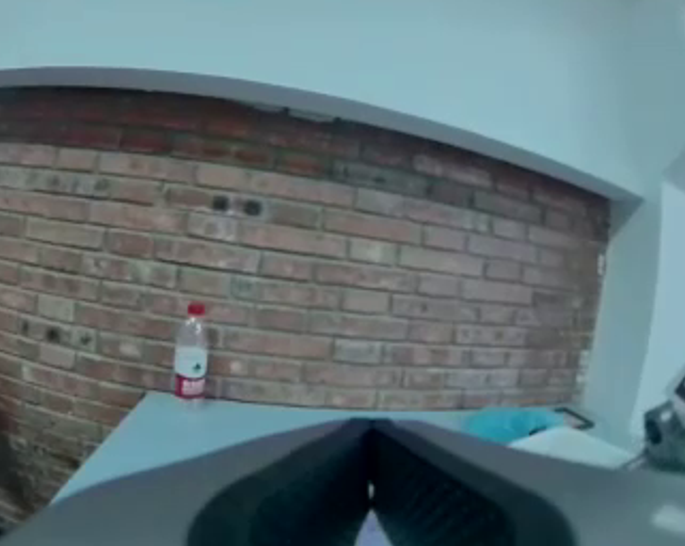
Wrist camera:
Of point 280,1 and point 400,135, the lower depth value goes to point 280,1.
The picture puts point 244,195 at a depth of sixty-eight centimetres.
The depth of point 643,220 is seventy-three centimetres.
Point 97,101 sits sixty-one centimetres from the camera.
